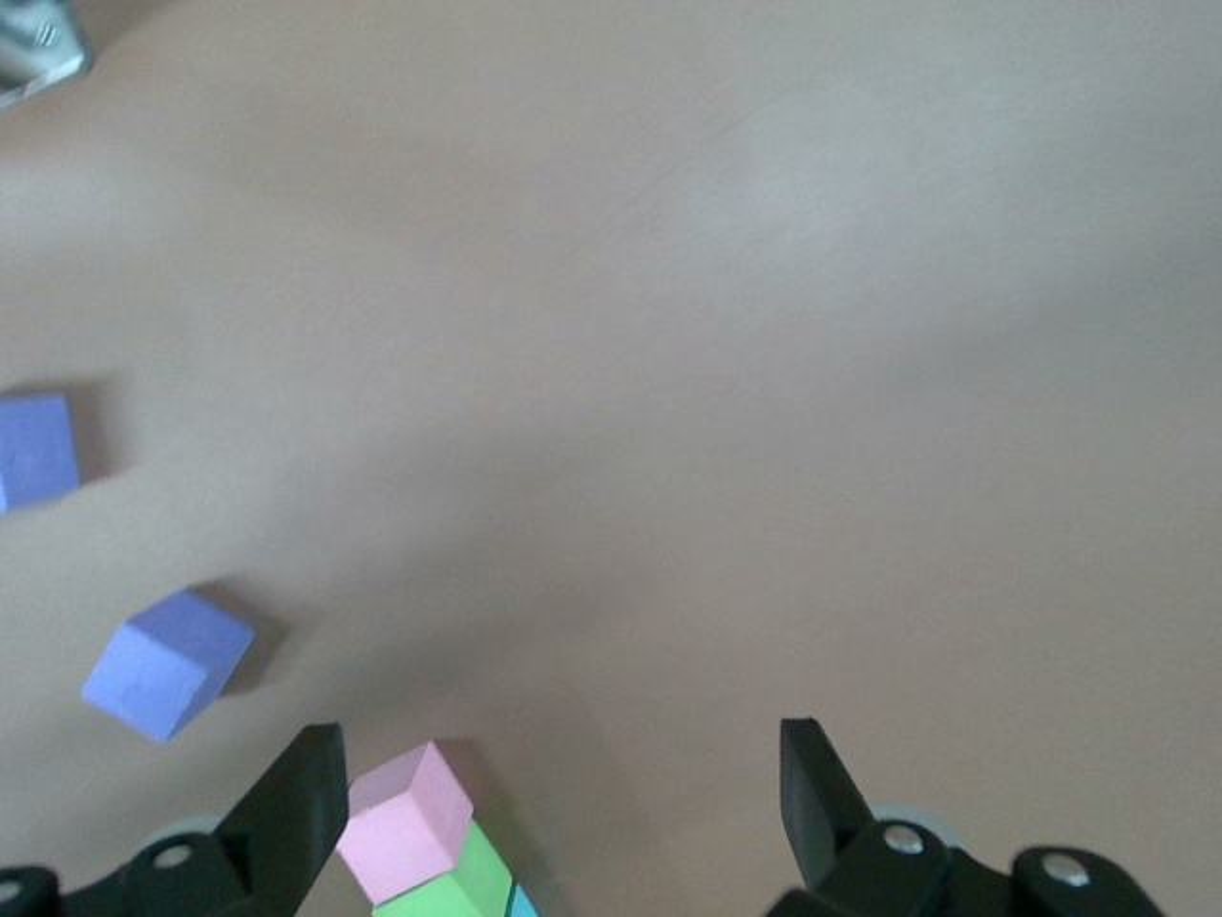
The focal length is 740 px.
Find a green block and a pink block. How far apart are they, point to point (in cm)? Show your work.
Green block: at (472, 889), depth: about 46.9 cm
Pink block: at (409, 807), depth: about 44.9 cm
Gap in the image plane: about 7.1 cm
Depth gap = 46.9 - 44.9 = 2.0 cm
Total distance = sqrt(gap in the image plane^2 + depth gap^2) = sqrt(7.1^2 + 2.0^2) = 7.4 cm
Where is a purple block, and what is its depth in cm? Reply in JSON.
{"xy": [167, 663], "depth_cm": 43.4}
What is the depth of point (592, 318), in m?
0.458
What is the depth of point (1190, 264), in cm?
44.4
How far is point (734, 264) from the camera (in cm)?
45.1
